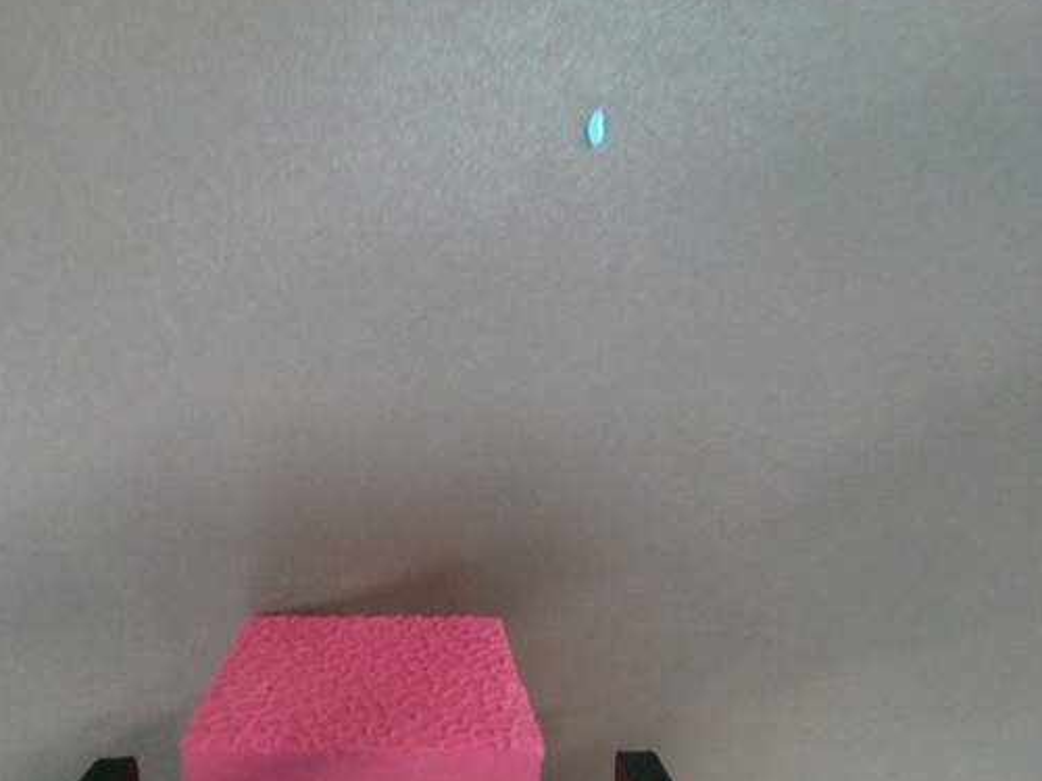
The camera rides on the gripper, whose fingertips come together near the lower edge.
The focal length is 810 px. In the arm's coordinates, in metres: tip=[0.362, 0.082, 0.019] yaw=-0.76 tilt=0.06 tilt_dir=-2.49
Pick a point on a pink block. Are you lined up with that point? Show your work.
Pink block: at (365, 752)
Going straight down, the gripper lands at: (379, 769)
Offset right in the picture: about 0.000 m
Offset up in the picture: about 0.021 m
Picture right, in the arm's axes = (cos(yaw), sin(yaw)) = (cos(-0.76), sin(-0.76)) = (0.725, -0.689)
Picture up, in the arm's axes = (-sin(yaw), cos(yaw)) = (0.689, 0.725)
Move = offset right * picture right + offset up * picture up = 0.000 * (0.725, -0.689) + 0.021 * (0.689, 0.725) = (0.014, 0.015) m
Goal = tip + move = (0.362, 0.082) + (0.014, 0.015) = (0.376, 0.097) m
Distance to move = sqrt(0.014^2 + 0.015^2) = 0.021 m
Lined up (within 0.02 m)? 0.021 >= 0.02, so no
